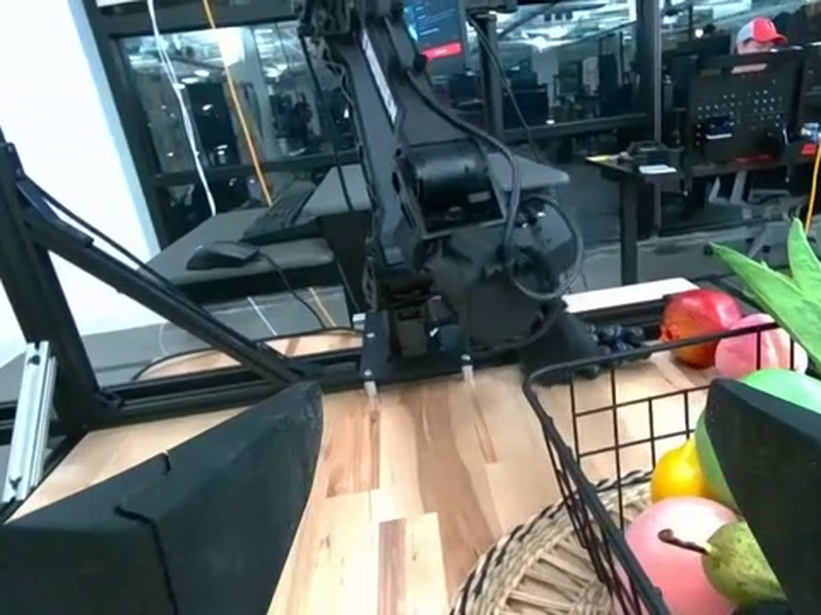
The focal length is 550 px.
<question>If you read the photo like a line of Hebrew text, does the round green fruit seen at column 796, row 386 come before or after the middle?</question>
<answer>before</answer>
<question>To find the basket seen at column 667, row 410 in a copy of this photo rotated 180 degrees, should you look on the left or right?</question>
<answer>left</answer>
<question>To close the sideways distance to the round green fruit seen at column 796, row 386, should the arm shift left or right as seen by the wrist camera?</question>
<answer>right</answer>
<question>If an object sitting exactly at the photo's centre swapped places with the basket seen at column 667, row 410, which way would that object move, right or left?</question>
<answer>right</answer>
